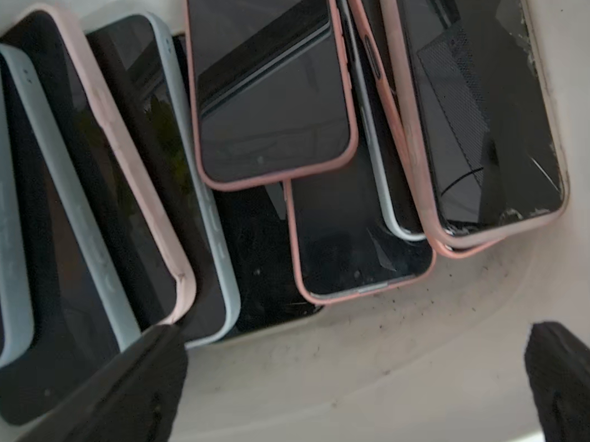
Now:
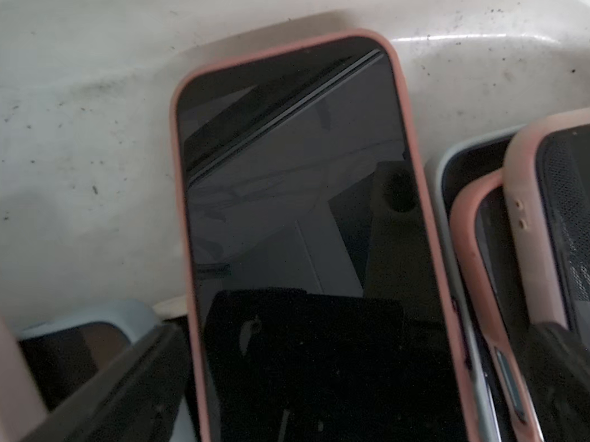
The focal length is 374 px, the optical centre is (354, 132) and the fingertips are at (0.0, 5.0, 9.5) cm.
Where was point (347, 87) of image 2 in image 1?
out of view
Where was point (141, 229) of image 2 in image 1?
out of view
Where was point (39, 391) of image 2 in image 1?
[96, 61]
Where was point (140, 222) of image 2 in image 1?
out of view
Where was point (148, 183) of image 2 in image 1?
out of view
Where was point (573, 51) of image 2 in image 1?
out of view
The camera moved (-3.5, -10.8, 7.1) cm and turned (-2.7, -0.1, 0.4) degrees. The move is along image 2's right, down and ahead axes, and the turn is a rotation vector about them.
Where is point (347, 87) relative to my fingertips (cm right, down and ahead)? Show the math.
In image 1: out of view, so can't triangulate
Depth ≈ 10.9 cm
Right of the camera = (x − centre x) × depth ÷ focal length = (347 − 354) × 10.9 ÷ 374 = -0.2 cm
Down from the camera = (y − centre y) × depth ÷ focal length = (87 − 132) × 10.9 ÷ 374 = -1.3 cm
From the fingertips = (right, down, depth) − fingertips = (-0.2, -1.3, 10.9) − (0.0, 5.0, 9.5) = (-0.2, -6.3, 1.4) cm
Between the fingers? no
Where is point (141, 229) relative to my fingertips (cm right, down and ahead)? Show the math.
In image 1: out of view, so can't triangulate
Depth ≈ 12.9 cm
Right of the camera ≈ -7.4 cm
Down from the camera ≈ 3.2 cm
From the fingertips = (right, down, depth) − fingertips = (-7.4, 3.2, 12.9) − (0.0, 5.0, 9.5) = (-7.4, -1.8, 3.4) cm
Between the fingers? no
